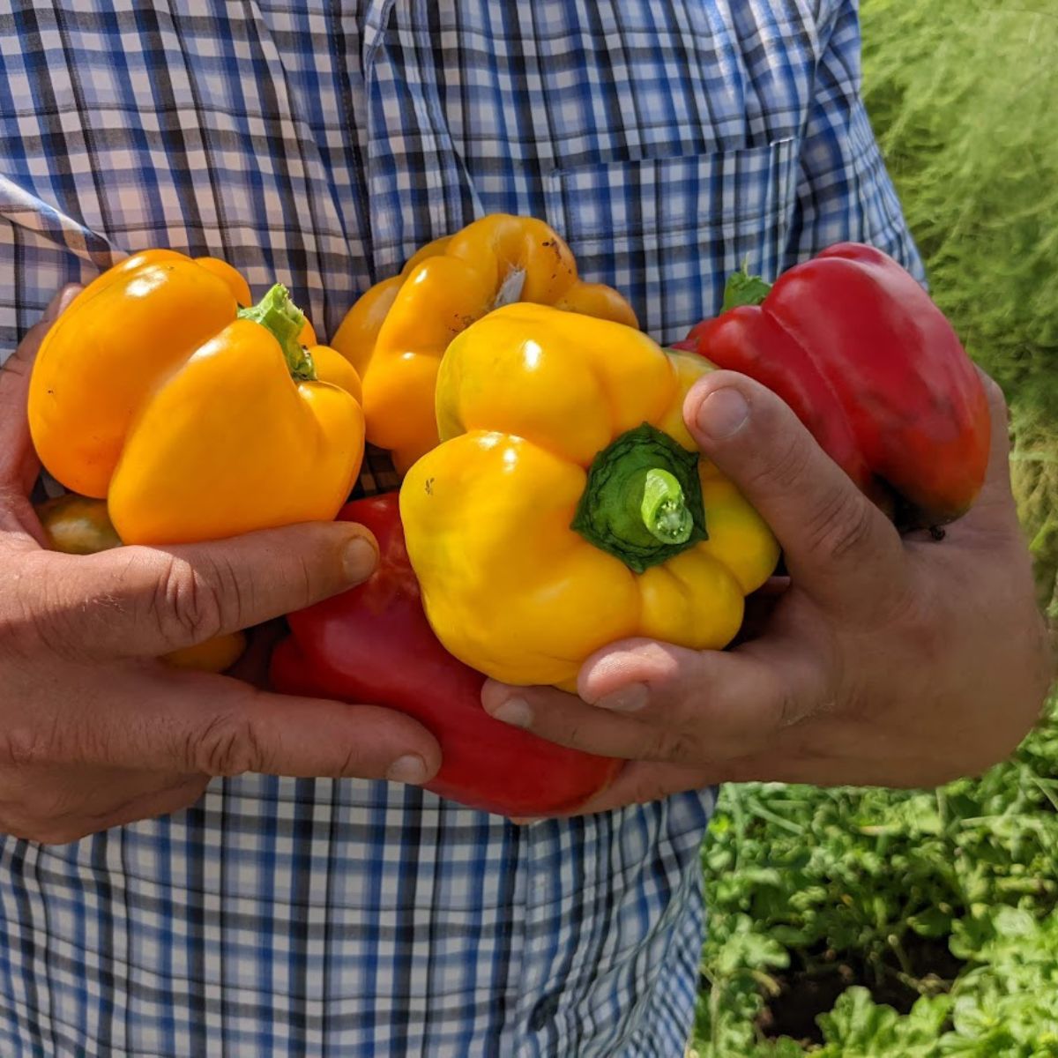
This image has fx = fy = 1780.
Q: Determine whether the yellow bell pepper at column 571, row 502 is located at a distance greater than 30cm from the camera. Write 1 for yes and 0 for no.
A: 1
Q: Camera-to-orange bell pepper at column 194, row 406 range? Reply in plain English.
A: It's roughly 43.8cm from the lens.
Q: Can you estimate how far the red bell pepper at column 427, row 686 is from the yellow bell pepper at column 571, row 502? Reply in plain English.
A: 7.3cm
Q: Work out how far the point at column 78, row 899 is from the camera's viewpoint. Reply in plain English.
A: It's roughly 53.7cm from the lens.
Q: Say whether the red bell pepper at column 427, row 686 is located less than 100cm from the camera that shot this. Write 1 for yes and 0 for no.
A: 1
